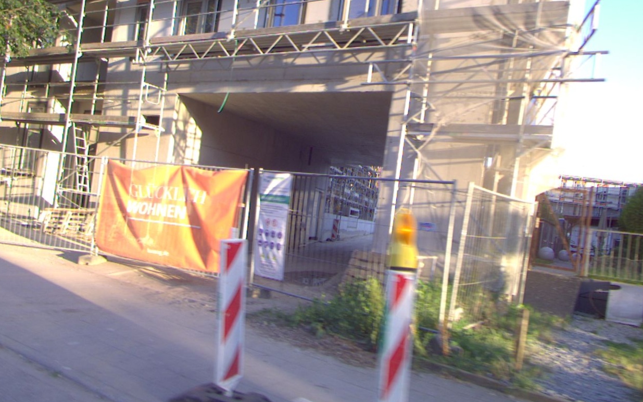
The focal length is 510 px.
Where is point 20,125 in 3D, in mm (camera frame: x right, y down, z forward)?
(-10589, -2543, 18353)

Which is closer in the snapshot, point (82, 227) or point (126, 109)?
point (126, 109)

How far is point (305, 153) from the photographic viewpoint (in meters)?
22.0

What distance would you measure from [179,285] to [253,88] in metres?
5.77

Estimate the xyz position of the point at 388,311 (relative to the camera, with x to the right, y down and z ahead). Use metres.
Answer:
(0.85, 1.34, 6.47)

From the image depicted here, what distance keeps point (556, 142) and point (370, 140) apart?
31.8ft

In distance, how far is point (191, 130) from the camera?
15110 mm

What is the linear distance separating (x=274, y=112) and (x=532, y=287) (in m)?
8.49

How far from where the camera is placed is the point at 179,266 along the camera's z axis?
8.92 meters

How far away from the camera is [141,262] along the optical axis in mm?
9383

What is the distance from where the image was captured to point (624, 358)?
6.37m

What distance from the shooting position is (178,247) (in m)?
8.90

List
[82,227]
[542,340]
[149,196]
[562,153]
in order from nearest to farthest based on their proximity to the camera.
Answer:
[542,340]
[562,153]
[149,196]
[82,227]

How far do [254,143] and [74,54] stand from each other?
6031 millimetres

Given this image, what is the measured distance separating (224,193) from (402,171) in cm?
385

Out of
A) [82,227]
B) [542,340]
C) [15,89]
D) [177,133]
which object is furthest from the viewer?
[15,89]

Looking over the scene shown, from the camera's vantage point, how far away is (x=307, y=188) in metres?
23.0

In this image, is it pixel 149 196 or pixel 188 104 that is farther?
pixel 188 104

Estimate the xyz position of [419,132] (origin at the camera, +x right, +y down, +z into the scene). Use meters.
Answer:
(1.77, -1.18, 9.26)

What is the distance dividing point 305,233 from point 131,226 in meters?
13.6

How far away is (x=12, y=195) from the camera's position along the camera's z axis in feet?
61.3

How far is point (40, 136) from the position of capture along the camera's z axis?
59.8 ft

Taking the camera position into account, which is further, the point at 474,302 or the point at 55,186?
the point at 55,186
